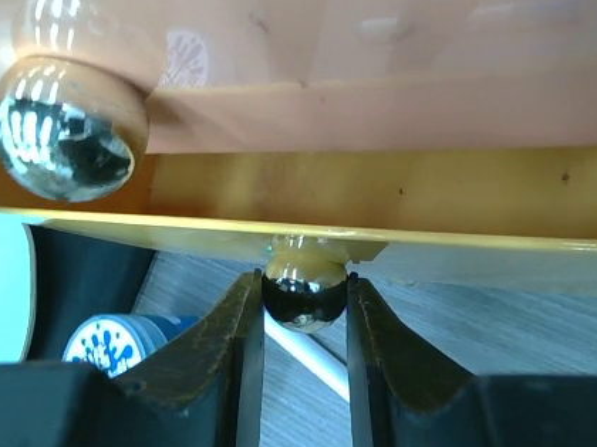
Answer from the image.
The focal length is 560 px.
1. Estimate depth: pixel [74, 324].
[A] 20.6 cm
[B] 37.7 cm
[B] 37.7 cm
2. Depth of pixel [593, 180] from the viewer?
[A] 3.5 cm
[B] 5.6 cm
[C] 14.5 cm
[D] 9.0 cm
[C] 14.5 cm
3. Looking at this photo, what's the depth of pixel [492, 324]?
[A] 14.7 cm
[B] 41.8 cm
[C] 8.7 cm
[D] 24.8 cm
[D] 24.8 cm
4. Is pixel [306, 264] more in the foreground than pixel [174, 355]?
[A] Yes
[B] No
[B] No
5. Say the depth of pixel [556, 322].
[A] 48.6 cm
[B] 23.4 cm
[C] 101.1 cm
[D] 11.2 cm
[B] 23.4 cm
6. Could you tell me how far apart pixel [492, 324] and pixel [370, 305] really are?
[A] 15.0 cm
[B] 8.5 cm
[A] 15.0 cm
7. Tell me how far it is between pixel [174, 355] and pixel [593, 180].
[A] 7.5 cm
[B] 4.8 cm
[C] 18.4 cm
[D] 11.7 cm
[D] 11.7 cm
